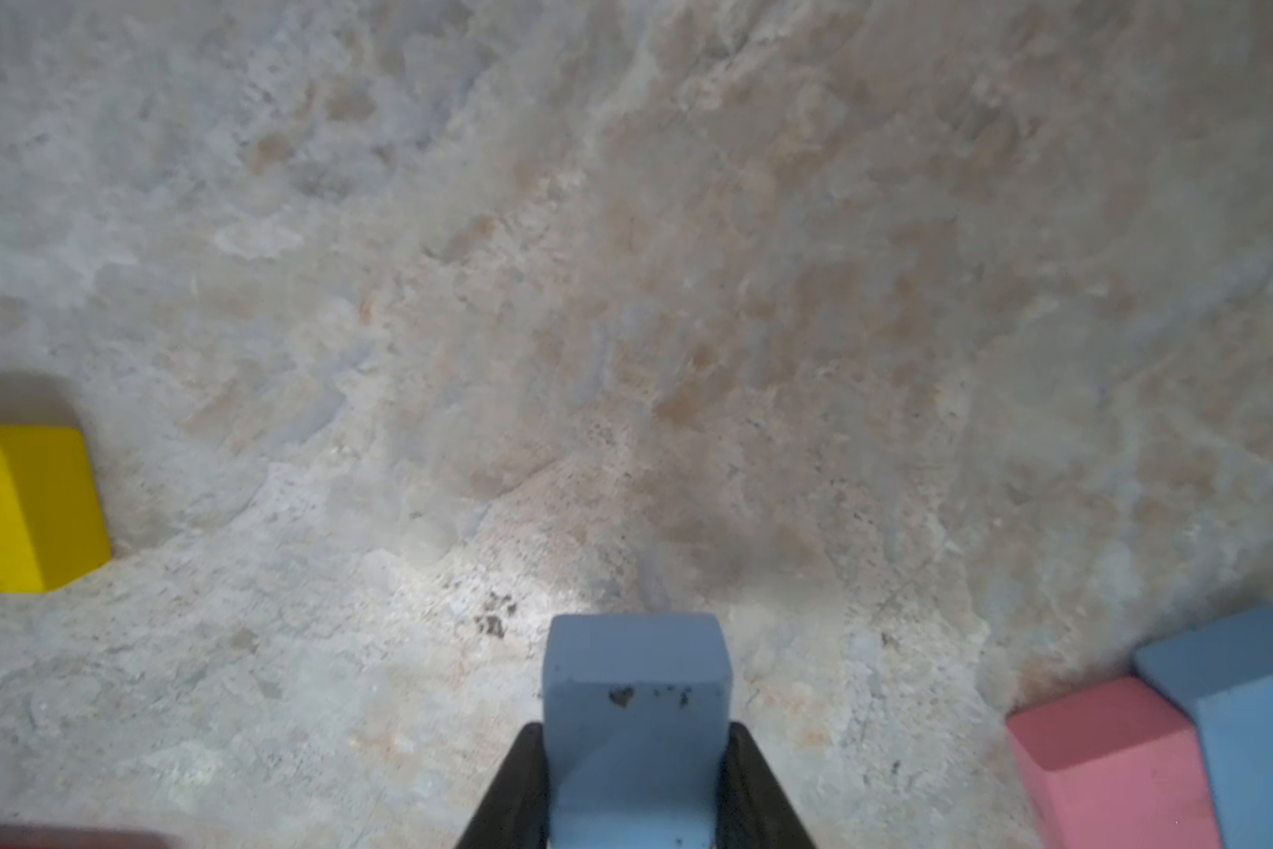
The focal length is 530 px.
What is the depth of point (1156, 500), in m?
0.108
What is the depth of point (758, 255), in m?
0.099
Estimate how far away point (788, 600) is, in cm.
11.7
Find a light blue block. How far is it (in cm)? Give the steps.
Position in the image: (638, 672)
Edges: (545, 750), (724, 750)
Span in the image = 724 - 545 = 179 px
Physical span: about 2.6 cm
Depth = focal length * physical span / span in the image = 530 * 2.6 / 179 = 7.7 cm
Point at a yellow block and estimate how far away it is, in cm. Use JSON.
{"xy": [39, 524], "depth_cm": 10.8}
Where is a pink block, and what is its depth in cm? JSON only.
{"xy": [1105, 747], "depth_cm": 10.8}
